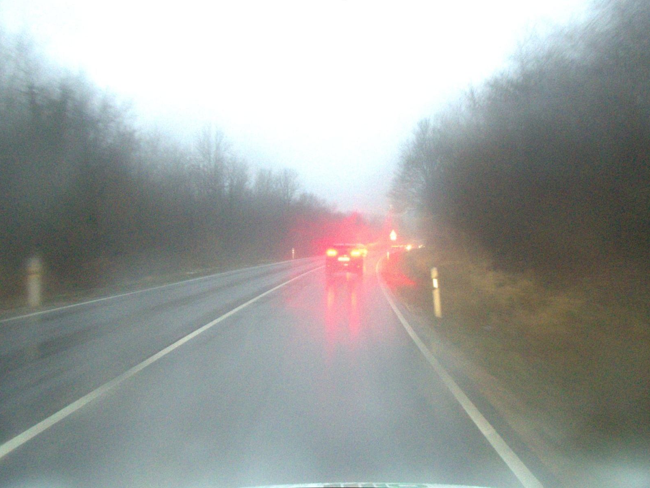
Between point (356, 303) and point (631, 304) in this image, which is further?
point (356, 303)

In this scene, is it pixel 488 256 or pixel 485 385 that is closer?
pixel 485 385

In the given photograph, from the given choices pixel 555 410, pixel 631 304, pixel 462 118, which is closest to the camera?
pixel 555 410

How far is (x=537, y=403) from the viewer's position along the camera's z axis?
22.2ft

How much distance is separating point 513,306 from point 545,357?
23.3 feet

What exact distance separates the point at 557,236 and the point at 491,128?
706cm

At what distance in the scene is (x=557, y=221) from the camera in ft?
62.7

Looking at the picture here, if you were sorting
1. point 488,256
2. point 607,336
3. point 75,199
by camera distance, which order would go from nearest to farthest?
point 607,336
point 488,256
point 75,199

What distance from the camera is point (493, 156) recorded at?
98.7ft

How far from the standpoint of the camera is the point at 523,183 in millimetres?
23290

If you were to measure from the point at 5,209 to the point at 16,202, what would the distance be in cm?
57

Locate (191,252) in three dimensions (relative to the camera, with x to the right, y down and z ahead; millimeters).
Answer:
(-10697, 677, 52931)

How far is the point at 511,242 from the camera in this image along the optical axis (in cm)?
2620

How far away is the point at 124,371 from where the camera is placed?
7.43 m

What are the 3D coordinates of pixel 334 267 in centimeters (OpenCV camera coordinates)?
(46, 101, 2979)

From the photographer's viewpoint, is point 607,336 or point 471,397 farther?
point 607,336

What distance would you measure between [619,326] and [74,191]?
3056 cm

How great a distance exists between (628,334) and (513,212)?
15.1 metres

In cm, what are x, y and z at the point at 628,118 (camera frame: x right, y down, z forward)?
(226, -89, 481)

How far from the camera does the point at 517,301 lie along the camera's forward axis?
17130 millimetres

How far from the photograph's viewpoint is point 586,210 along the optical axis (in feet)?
54.2

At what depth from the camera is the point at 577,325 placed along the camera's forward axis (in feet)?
40.8

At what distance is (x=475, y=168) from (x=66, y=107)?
65.4ft
